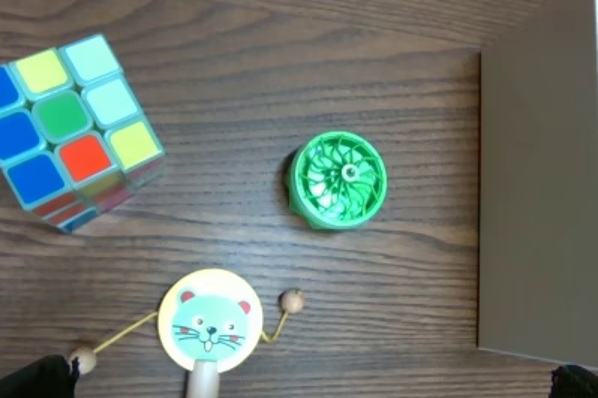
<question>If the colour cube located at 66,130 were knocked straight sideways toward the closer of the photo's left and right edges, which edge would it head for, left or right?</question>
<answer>left</answer>
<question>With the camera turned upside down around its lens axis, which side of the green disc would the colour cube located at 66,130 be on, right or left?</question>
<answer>right</answer>
